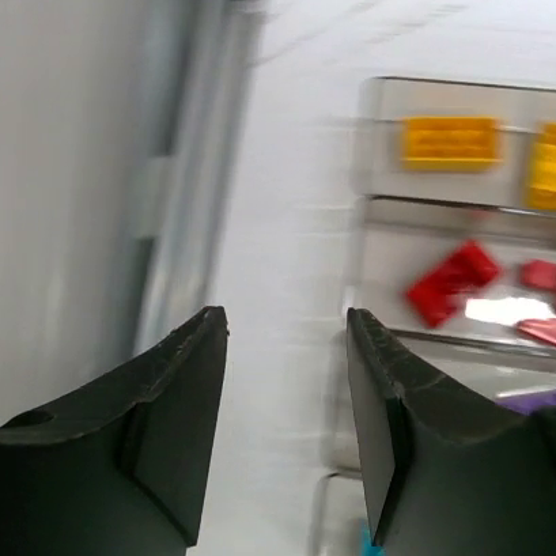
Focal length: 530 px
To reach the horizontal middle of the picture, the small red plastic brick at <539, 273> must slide left.
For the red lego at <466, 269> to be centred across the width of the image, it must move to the left.
